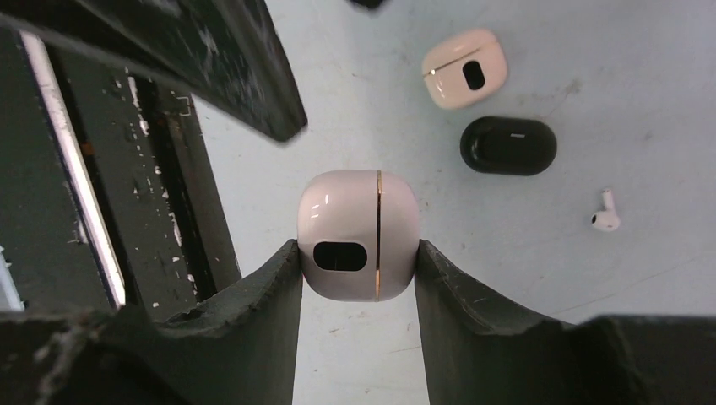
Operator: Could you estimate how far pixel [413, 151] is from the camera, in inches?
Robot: 10.3
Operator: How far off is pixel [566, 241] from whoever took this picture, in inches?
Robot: 11.0
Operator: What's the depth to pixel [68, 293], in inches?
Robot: 10.1
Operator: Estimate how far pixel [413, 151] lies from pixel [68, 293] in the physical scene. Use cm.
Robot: 26.6
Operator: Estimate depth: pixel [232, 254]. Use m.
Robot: 0.268
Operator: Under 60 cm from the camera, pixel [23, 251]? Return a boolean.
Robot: true
